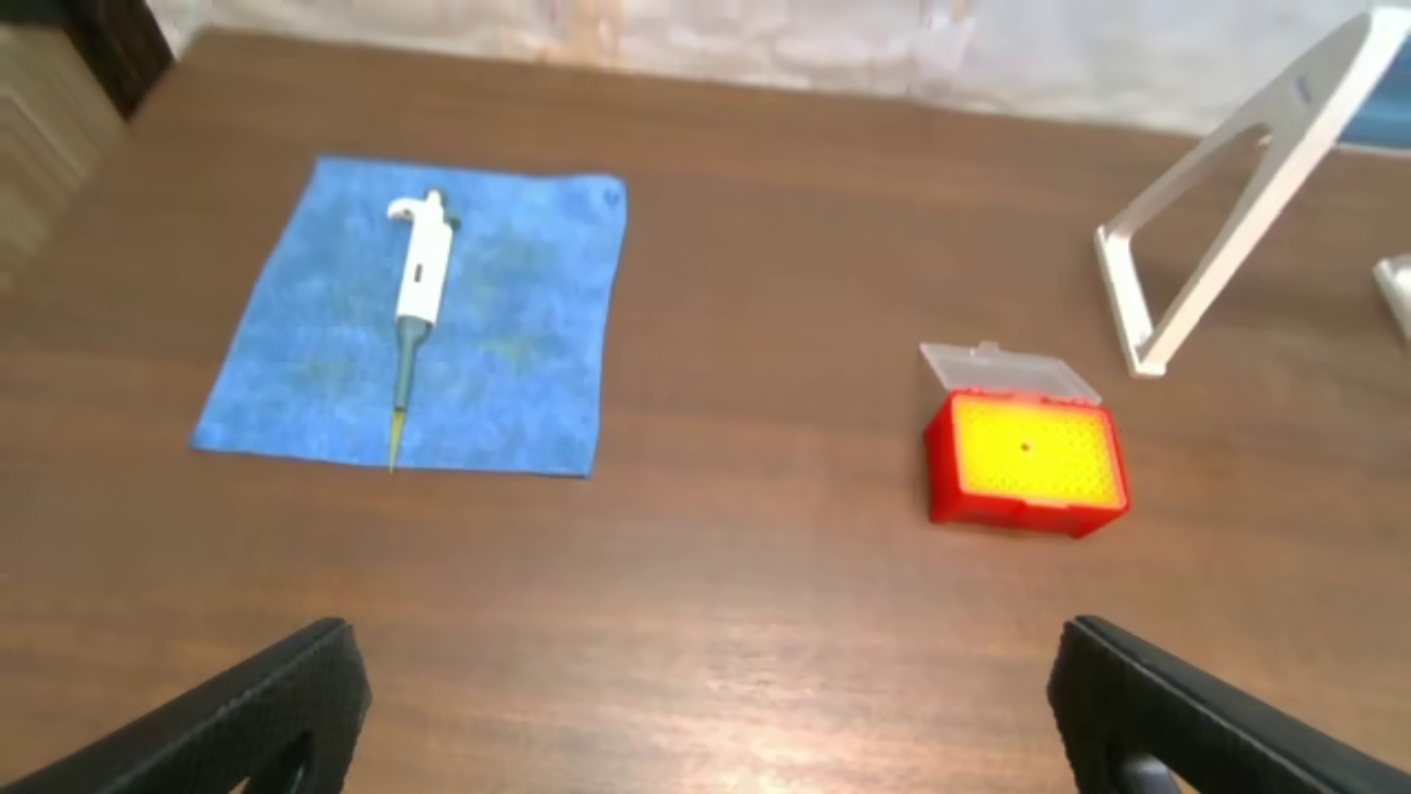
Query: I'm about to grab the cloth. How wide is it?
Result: Around 0.300 m across.
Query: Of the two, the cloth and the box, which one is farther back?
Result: Farther: the cloth
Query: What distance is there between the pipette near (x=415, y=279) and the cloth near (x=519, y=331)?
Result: Estimated: 0.096 m.
